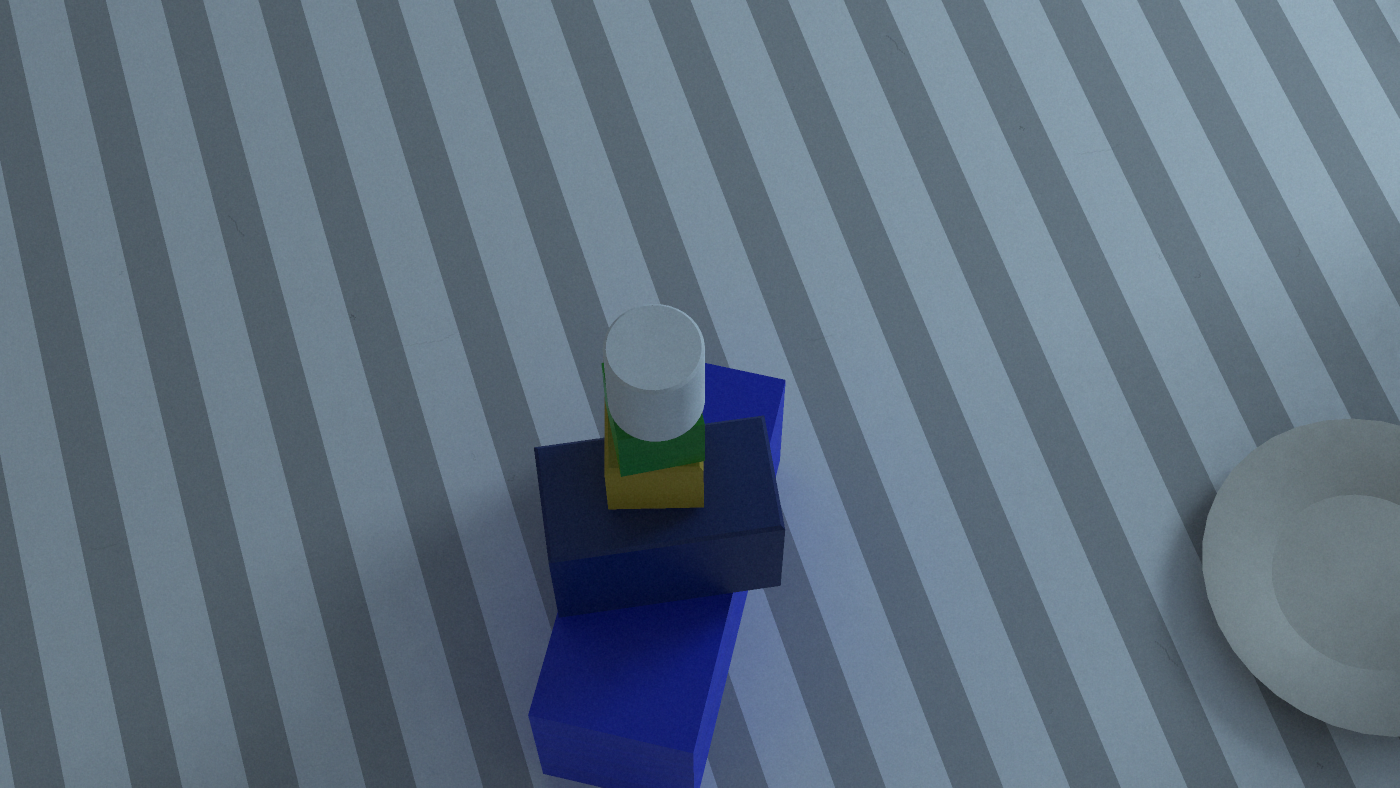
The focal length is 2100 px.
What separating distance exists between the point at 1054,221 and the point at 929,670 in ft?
0.746

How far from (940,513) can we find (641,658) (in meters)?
0.174

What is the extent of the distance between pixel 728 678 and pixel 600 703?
0.099 metres

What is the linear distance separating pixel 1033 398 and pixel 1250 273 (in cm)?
12.1

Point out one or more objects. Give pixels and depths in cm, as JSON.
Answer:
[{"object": "cylinder", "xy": [654, 372], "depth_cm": 67.0}]

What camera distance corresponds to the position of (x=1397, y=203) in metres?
0.975

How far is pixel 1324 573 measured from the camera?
0.890 meters

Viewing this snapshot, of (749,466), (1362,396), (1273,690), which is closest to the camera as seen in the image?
(749,466)

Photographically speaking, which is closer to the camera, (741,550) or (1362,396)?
(741,550)

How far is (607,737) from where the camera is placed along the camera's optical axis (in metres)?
0.788

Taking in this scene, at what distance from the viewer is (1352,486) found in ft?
2.971

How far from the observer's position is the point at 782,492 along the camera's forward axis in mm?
912

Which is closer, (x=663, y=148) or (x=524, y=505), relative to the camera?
(x=524, y=505)

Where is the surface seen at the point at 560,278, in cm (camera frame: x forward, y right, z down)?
(95.9, -6.4, -5.3)

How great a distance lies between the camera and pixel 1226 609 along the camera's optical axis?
0.873 meters

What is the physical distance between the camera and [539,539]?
90.3cm

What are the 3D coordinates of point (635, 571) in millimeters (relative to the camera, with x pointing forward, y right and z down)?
(772, -24, 65)

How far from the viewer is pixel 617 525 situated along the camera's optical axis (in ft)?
2.483
